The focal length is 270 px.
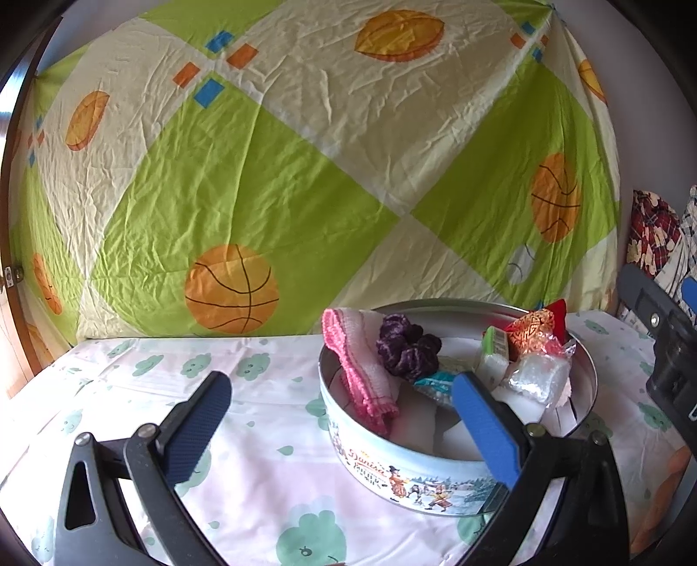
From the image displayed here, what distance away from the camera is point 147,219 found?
30.5 cm

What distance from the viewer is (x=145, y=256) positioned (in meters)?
0.324

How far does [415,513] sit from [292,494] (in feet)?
0.297

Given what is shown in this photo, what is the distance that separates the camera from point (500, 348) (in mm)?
227

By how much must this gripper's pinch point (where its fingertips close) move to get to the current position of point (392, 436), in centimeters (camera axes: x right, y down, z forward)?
(3.7, 6.4, 3.7)

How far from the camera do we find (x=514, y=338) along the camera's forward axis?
0.245 metres

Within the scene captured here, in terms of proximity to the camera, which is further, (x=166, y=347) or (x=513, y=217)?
(x=166, y=347)

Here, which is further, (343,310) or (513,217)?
(513,217)

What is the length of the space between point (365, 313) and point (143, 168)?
0.377 metres

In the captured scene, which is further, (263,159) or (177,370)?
(177,370)

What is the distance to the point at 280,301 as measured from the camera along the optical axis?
1.238 feet

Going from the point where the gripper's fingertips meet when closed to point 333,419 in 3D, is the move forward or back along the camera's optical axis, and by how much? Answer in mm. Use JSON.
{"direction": "forward", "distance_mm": 39}

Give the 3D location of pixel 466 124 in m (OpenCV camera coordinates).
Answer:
(0.175, -0.242, 0.282)

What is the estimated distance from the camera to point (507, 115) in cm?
27.7

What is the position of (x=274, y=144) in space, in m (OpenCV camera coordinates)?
(-0.083, -0.192, 0.287)

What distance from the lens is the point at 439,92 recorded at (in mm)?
269

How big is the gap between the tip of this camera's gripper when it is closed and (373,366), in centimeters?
6.5

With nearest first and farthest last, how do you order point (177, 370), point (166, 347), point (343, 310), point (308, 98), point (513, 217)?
point (343, 310) → point (308, 98) → point (177, 370) → point (513, 217) → point (166, 347)

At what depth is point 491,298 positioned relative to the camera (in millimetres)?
392

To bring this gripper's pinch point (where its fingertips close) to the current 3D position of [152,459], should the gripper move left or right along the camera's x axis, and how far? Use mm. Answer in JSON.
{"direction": "left", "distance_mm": 53}

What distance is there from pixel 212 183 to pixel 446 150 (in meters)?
0.313

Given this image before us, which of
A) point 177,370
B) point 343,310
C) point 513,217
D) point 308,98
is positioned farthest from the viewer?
point 513,217

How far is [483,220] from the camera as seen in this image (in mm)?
354

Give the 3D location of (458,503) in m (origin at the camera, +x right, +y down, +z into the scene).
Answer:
(0.073, 0.128, 0.116)

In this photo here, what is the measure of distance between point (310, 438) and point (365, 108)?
377mm

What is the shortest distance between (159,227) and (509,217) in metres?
0.533

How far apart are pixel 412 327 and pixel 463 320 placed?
167mm
